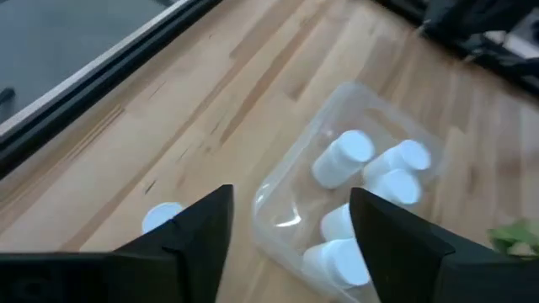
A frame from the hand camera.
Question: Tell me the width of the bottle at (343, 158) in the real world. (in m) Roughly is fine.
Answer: 0.04 m

